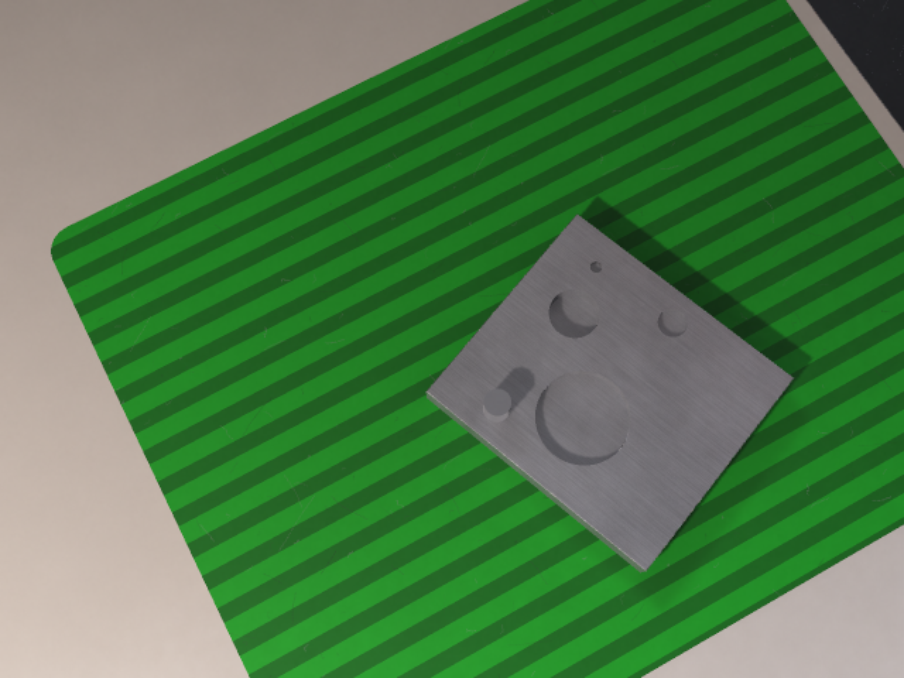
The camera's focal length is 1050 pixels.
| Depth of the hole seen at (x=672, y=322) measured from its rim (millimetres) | 4 |
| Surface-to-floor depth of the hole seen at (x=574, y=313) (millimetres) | 11 |
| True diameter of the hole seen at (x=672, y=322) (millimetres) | 16 |
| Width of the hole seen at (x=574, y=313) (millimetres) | 27 |
